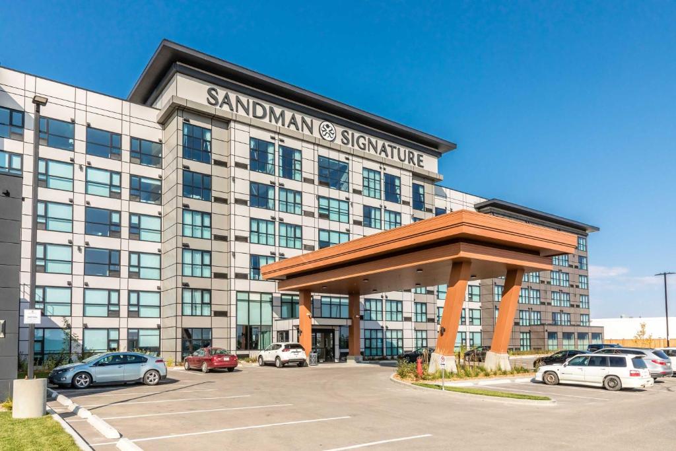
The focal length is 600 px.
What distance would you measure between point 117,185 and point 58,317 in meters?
10.9

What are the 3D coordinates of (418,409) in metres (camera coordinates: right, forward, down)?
(2.55, 19.16, 5.85)

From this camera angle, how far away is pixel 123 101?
4791cm

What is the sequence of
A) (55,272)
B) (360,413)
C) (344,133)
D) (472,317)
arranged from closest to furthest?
(360,413), (55,272), (344,133), (472,317)

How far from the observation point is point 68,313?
43000 millimetres

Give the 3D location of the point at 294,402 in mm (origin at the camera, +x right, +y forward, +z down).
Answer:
(-1519, 20859, 6120)

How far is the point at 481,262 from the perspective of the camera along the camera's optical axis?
3247cm

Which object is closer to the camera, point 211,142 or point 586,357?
point 586,357

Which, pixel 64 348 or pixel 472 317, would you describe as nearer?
pixel 64 348

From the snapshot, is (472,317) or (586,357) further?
(472,317)

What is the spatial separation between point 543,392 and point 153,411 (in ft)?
51.8

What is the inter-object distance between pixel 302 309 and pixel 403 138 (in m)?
27.1

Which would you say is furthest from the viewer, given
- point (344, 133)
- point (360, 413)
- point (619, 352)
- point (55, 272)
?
point (344, 133)

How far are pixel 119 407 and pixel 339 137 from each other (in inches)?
1669

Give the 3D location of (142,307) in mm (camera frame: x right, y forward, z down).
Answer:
(-15164, 46719, 6342)

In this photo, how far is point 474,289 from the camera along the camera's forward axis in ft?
246

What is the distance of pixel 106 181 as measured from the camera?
1816 inches

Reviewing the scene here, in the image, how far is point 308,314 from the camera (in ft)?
148

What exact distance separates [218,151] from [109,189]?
9.04m

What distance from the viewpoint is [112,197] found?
4631 centimetres

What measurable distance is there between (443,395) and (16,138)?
34.7 m

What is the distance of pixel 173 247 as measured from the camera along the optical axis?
4659 cm

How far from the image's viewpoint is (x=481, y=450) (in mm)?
12453
